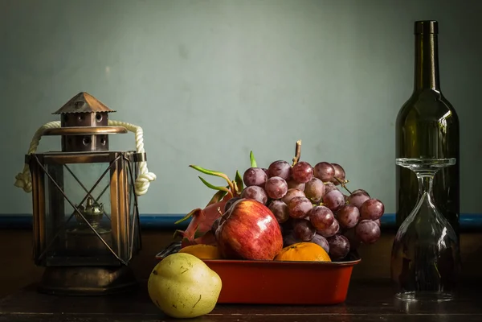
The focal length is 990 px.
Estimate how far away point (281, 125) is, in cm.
139.3
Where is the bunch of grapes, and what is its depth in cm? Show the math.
Location: (315, 204)
Opposite edges: (244, 172), (379, 233)
Span in pixels = √((379 − 244)² + (233 − 172)²) = 148 px
Physical span ≈ 17.0 cm
Distance from the camera = focal length × physical span ÷ span in pixels = 990 × 17.0 ÷ 148 = 113.7 cm
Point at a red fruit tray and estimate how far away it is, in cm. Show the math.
Location: (279, 280)
Opposite edges: (156, 258), (349, 285)
Span in pixels = √((349 − 156)² + (285 − 258)²) = 195 px
Physical span ≈ 21.4 cm
Distance from the camera = focal length × physical span ÷ span in pixels = 990 × 21.4 ÷ 195 = 108.6 cm
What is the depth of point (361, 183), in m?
1.384
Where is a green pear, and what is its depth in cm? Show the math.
Location: (184, 286)
Opposite edges: (149, 277), (218, 295)
Span in pixels = √((218 − 149)² + (295 − 277)²) = 71 px
Physical span ≈ 7.6 cm
Distance from the camera = focal length × physical span ÷ span in pixels = 990 × 7.6 ÷ 71 = 106.0 cm
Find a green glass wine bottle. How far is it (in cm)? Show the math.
Location: (427, 131)
Opposite edges: (426, 20), (458, 236)
Span in pixels = √((458 − 426)² + (236 − 20)²) = 218 px
Physical span ≈ 26.2 cm
Distance from the camera = focal length × physical span ÷ span in pixels = 990 × 26.2 ÷ 218 = 119.0 cm
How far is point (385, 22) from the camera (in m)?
1.370
